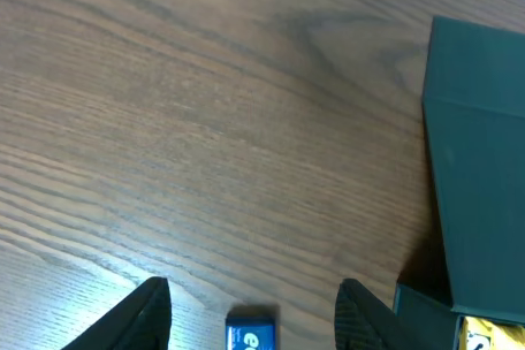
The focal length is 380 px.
In the image from the wrist camera, what shift lines the gripper up on the yellow packet? Give it in cm. No need to be exact. Use signs: + is right and up.
18, -16
What distance separates the yellow packet from the camera? Give it in cm. No need to be exact.
26
